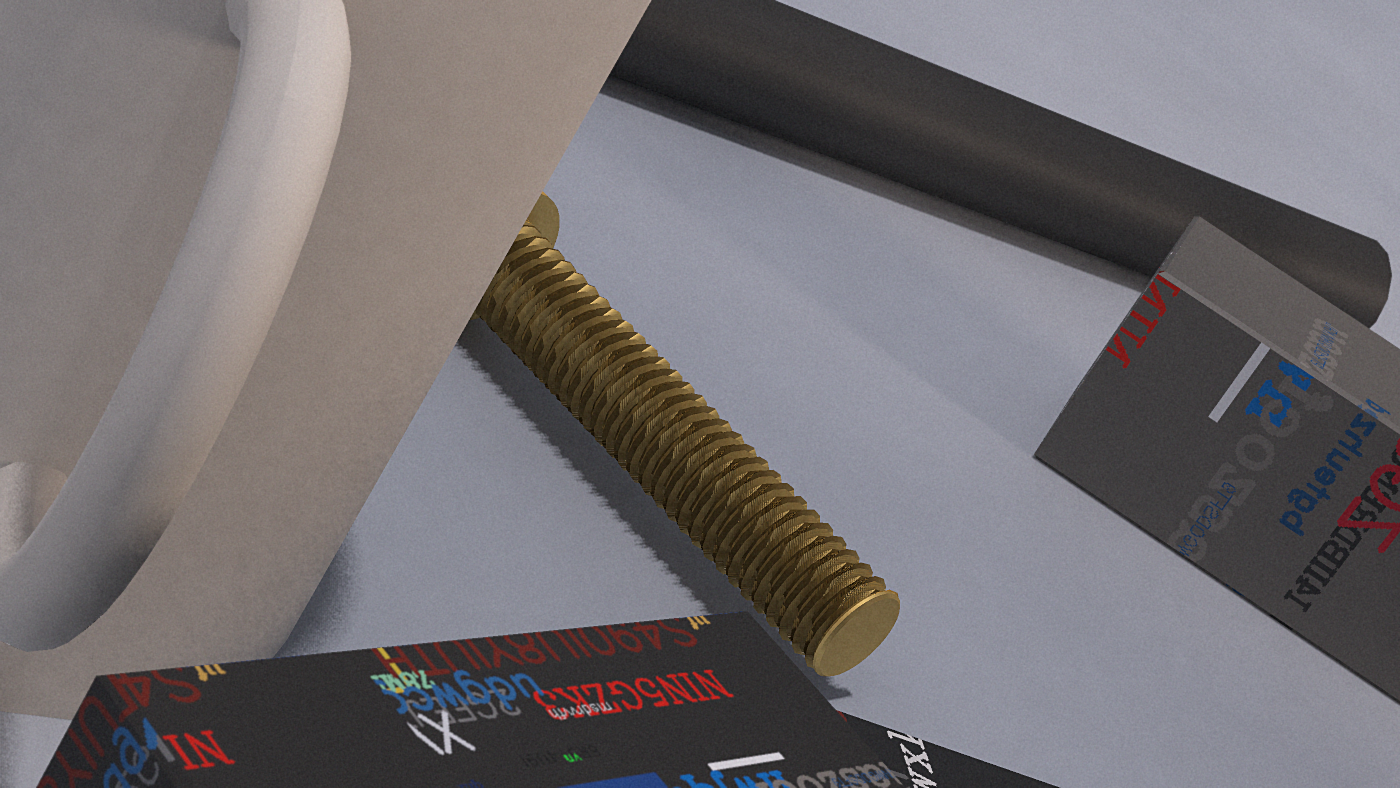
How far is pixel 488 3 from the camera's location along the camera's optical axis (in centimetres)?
28.6

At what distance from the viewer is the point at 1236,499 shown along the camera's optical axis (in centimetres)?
50.8

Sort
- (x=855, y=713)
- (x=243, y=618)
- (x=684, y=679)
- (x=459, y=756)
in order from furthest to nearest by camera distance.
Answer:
1. (x=855, y=713)
2. (x=243, y=618)
3. (x=684, y=679)
4. (x=459, y=756)

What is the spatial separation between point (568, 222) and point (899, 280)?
0.082 meters

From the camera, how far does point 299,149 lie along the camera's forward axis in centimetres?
25.6

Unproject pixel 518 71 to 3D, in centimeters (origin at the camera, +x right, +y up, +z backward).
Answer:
(-1.8, 3.3, -29.6)

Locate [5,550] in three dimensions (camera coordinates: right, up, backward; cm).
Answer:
(-6.8, -1.5, -28.9)

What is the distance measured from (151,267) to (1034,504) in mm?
240

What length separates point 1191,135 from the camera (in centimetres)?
73.4

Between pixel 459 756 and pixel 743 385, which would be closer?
pixel 459 756

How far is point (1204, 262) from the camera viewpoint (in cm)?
51.6

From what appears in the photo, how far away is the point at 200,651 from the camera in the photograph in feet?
1.079

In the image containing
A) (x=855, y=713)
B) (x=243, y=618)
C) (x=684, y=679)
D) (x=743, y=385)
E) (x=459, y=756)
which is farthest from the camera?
(x=743, y=385)

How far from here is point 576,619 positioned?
1.295 feet

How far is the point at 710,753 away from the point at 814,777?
0.011 m

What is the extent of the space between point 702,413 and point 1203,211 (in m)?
0.223

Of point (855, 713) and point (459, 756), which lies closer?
point (459, 756)

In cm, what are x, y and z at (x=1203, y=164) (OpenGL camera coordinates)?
(12.3, 5.6, -71.8)

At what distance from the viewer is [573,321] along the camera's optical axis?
428mm

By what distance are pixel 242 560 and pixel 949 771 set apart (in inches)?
3.49

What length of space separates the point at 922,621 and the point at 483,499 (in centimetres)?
7.6

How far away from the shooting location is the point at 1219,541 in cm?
51.1
